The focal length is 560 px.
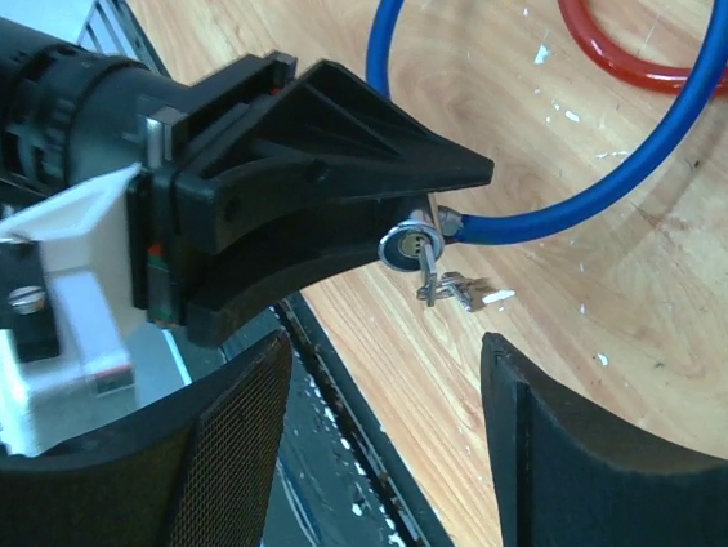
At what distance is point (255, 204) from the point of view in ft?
0.547

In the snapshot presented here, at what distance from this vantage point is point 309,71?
8.19 inches

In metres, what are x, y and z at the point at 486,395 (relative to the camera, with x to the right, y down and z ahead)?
(0.028, 0.028, 0.125)

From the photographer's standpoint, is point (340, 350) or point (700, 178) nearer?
point (700, 178)

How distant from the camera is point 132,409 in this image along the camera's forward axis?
0.450 ft

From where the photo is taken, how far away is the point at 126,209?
0.162 meters

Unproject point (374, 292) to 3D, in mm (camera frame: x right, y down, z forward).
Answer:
(8, 12, 364)

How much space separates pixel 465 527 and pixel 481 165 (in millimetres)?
207

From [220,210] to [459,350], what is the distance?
0.650ft

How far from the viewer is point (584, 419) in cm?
8.4

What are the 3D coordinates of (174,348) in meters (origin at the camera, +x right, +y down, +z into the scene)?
(-0.169, 0.068, 0.513)

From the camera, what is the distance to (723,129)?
0.233 meters

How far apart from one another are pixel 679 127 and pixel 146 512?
24.1cm

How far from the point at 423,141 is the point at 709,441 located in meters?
0.179

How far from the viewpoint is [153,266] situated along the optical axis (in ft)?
0.569

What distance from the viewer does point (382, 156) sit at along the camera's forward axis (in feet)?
0.678

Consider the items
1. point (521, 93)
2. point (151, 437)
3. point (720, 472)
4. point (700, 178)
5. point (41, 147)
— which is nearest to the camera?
point (720, 472)

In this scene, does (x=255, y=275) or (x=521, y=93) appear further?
(x=521, y=93)

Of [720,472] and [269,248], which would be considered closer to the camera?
[720,472]

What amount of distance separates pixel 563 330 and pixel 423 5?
224 mm

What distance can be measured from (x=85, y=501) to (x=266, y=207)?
0.124 meters

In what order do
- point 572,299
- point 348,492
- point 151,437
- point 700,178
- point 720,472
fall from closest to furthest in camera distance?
point 720,472 → point 151,437 → point 700,178 → point 572,299 → point 348,492

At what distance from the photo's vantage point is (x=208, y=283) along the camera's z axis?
187 millimetres
